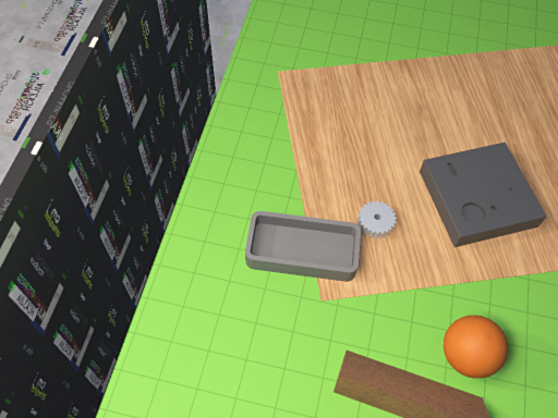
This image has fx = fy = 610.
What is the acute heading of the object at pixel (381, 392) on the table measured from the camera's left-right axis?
About 20°.
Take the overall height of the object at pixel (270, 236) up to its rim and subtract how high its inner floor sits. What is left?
About 21 millimetres.
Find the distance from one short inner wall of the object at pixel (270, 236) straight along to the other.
About 121 millimetres.
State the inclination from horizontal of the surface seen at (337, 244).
About 0°.
